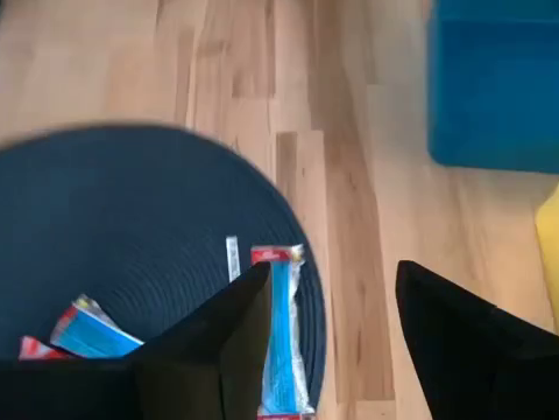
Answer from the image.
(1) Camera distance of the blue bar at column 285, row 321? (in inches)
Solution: 10.7
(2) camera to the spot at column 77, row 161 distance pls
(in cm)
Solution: 36.8
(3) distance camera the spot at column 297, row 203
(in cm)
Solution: 33.0
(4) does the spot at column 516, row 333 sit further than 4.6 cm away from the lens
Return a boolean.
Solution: True
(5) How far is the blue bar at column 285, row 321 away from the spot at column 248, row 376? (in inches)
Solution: 7.9
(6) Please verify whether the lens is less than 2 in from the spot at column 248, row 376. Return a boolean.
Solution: False
